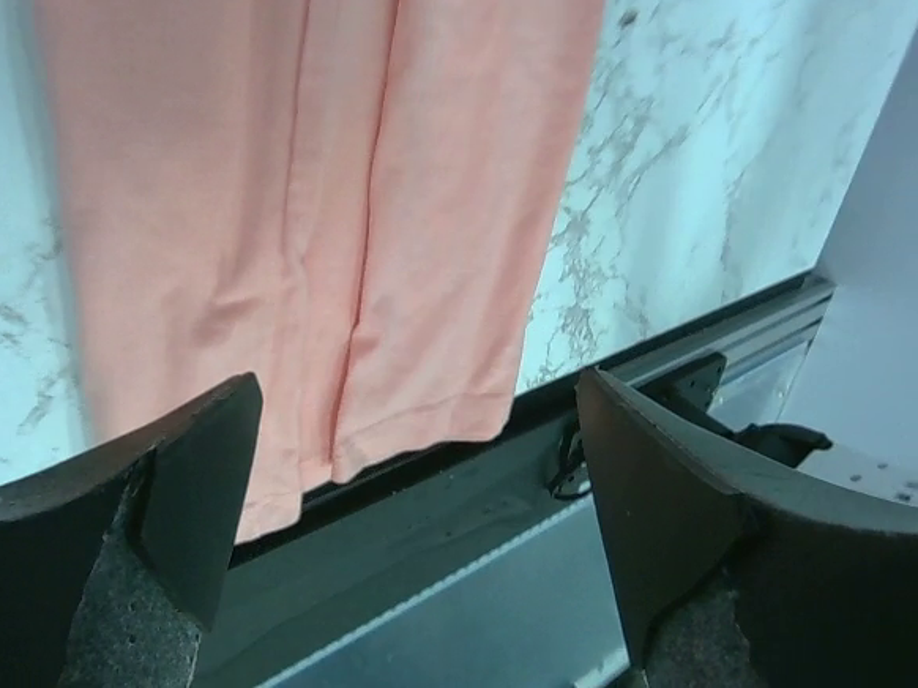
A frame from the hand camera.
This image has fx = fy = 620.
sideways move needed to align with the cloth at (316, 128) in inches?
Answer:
1.6 left
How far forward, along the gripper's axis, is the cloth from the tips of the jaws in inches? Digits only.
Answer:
5.0
